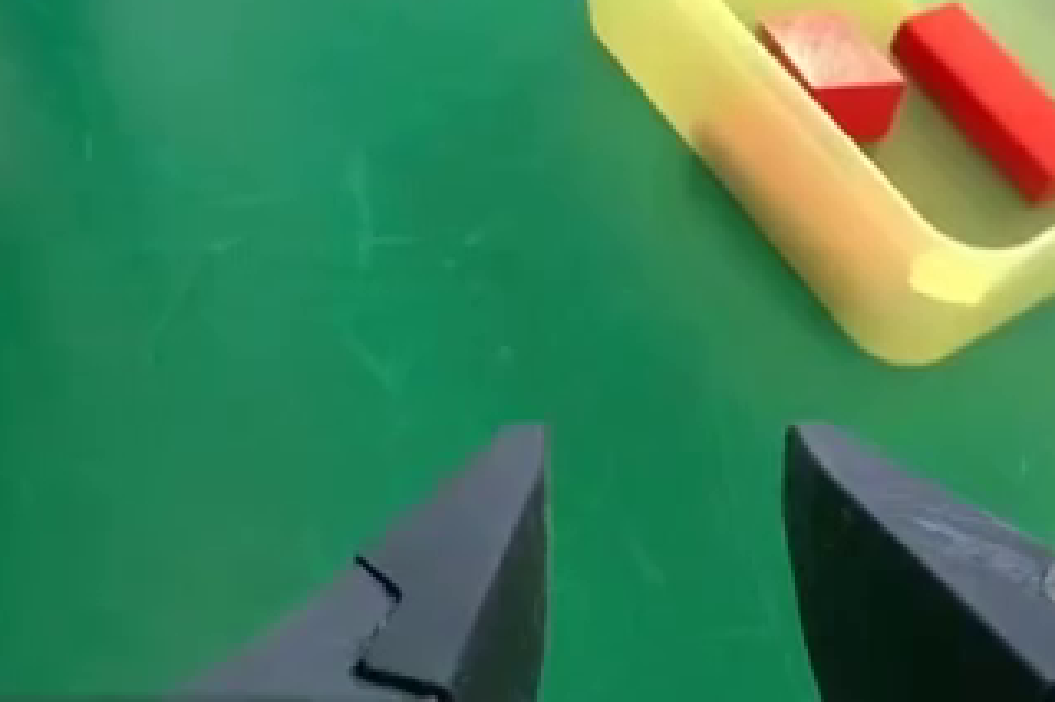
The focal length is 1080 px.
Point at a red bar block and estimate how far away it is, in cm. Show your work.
Pixel: (987, 93)
Edge pixels: (965, 133), (1026, 73)
Span in pixels = √((1026 − 965)² + (133 − 73)²) = 86 px
True span ≈ 2.6 cm
Distance from the camera = focal length × true span / span in pixels = 1080 × 2.6 / 86 = 32.7 cm
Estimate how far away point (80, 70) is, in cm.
34.3
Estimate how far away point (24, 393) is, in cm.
27.8
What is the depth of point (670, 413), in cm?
28.6
